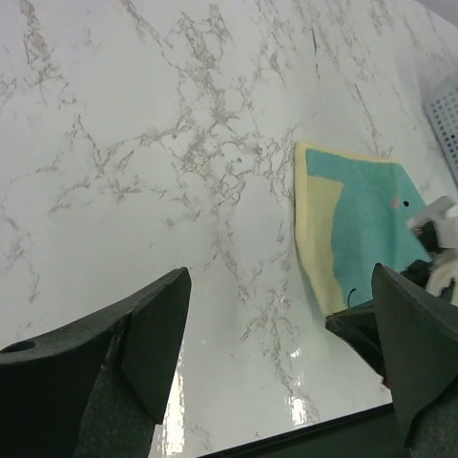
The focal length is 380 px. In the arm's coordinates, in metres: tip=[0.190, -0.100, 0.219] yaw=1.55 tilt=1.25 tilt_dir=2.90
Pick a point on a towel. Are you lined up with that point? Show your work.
Towel: pixel (364, 214)
Going straight down, the gripper lands at: (143, 313)
Error right in the picture ≈ 0.269 m
Error up in the picture ≈ 0.142 m
Picture right, in the arm's axes = (cos(yaw), sin(yaw)) = (cos(1.55), sin(1.55)) = (0.021, 1.000)
Picture up, in the arm's axes = (-sin(yaw), cos(yaw)) = (-1.000, 0.021)
Move = error right × picture right + error up × picture up = 0.269 × (0.021, 1.000) + 0.142 × (-1.000, 0.021) = (-0.136, 0.272) m
Target = tip + move = (0.190, -0.100) + (-0.136, 0.272) = (0.054, 0.172) m
Length of the move = √((-0.136)² + 0.272²) = 0.304 m
Lined up (within 0.02 m)? 0.304 ≥ 0.02, so no
